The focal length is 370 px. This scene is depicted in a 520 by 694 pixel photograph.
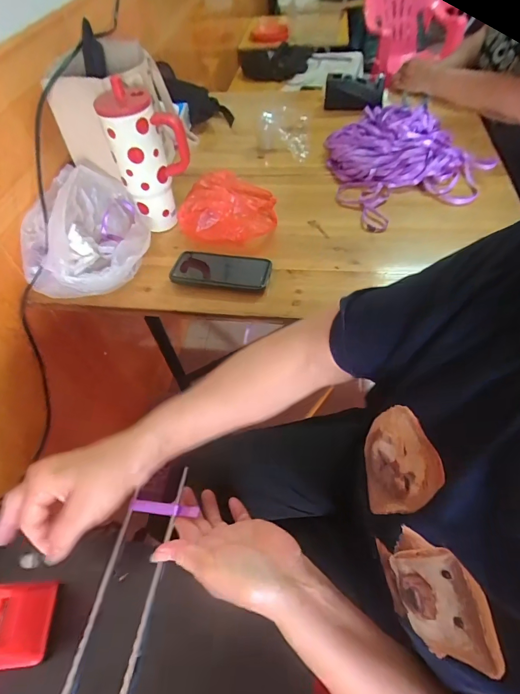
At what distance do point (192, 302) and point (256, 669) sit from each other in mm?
473

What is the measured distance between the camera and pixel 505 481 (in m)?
0.219

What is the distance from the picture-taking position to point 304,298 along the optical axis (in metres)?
0.577

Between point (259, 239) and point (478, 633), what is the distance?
578mm

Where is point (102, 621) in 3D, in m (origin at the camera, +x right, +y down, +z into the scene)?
(-0.143, 0.250, 0.333)

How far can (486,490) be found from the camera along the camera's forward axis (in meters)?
0.229

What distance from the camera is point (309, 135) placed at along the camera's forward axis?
866 millimetres

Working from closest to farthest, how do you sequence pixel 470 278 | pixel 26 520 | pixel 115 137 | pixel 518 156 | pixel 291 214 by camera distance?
pixel 470 278, pixel 26 520, pixel 115 137, pixel 291 214, pixel 518 156

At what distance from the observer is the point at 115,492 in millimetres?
305

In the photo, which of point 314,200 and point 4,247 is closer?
point 4,247

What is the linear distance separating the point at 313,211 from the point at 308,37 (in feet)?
5.656

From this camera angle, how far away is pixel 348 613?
0.306 meters

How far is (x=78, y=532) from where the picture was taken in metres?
0.292

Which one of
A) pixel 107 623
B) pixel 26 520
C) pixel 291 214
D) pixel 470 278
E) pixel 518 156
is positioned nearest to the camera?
pixel 470 278

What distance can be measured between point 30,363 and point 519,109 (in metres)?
1.217

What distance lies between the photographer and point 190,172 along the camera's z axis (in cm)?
85.0

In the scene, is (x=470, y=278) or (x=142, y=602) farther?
(x=142, y=602)

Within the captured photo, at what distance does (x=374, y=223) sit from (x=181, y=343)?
100.8 centimetres

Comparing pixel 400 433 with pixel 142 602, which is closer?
pixel 400 433

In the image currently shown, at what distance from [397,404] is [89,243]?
56.8 cm

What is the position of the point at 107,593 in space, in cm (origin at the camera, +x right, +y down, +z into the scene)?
(-14.4, 23.2, 34.5)

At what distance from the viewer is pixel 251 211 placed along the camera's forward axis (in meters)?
0.674

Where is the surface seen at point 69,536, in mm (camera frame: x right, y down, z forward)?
(-152, 152, 292)
